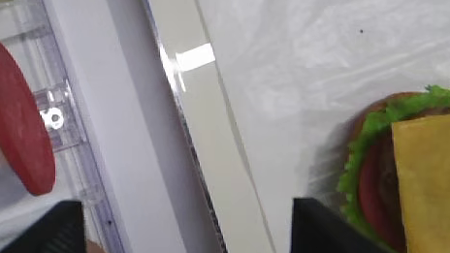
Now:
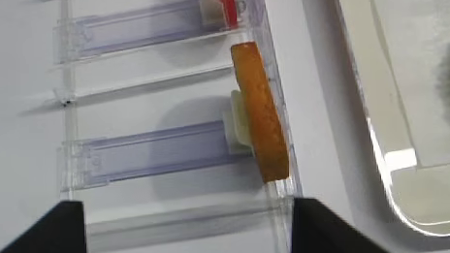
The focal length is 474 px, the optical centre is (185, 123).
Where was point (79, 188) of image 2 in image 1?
out of view
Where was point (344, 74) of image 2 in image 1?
[201, 199]
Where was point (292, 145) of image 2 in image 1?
out of view
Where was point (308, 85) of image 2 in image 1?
[160, 220]
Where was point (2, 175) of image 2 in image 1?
out of view
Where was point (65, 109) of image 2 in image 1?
out of view
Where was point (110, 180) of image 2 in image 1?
out of view
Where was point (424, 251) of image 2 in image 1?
out of view
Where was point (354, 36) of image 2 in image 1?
[208, 147]
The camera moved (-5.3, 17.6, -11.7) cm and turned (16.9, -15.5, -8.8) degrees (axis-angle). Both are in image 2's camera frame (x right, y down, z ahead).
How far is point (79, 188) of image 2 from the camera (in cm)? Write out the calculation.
Same point in image 1: out of view, so can't triangulate
Depth ≈ 38.4 cm
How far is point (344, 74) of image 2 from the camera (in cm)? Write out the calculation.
Same point in image 1: (201, 199)
Lens distortion: small
Corrected for the turn = (201, 199) rotated by (-16.9, 15.5, 8.8) degrees = (317, 375)
Shift in y = 375 − 74 = 301 px
Pixels from centre = 375 − 123 = 252 px
Depth = (focal length × move down − pixels from centre × move ahead) / shift = (474 × 17.6 − 252 × (-11.7)) / 301 = (8342.4 − (-2948.4)) / 301 = 11290.8 / 301 = 37.5 cm
